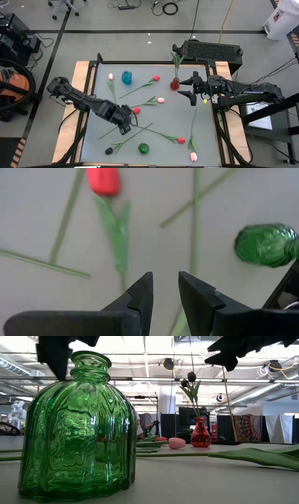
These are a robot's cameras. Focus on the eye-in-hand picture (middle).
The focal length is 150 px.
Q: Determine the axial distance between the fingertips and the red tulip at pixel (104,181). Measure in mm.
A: 109 millimeters.
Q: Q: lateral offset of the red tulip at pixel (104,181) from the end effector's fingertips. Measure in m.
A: Left by 0.068 meters.
